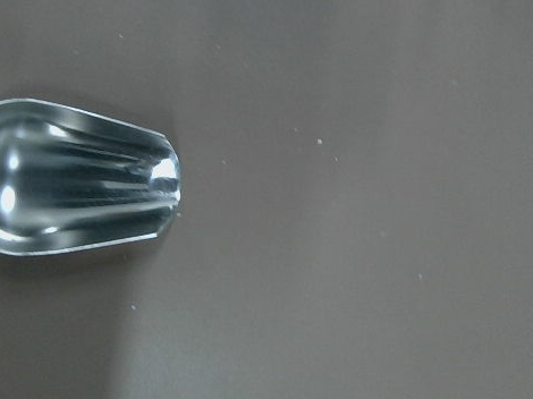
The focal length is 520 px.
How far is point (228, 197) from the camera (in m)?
0.378
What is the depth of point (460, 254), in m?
0.386
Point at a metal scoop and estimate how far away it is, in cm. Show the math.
Position in the image: (62, 177)
Endpoints: (24, 99), (24, 254)
Size in the image = 254 - 99 = 155 px
Actual size ≈ 10.1 cm
Depth = focal length · actual size / size in the image = 520 · 10.1 / 155 = 33.9 cm
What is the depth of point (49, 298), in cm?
36.8
